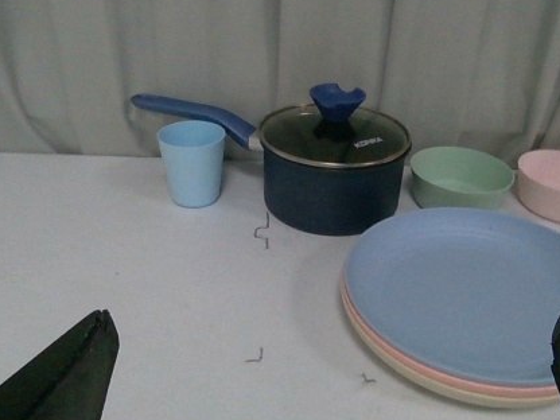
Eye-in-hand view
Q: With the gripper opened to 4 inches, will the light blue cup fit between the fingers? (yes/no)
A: yes
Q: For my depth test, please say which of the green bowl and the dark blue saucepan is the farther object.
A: the green bowl
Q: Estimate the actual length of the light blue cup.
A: 4.0 inches
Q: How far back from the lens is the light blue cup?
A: 25.0 inches
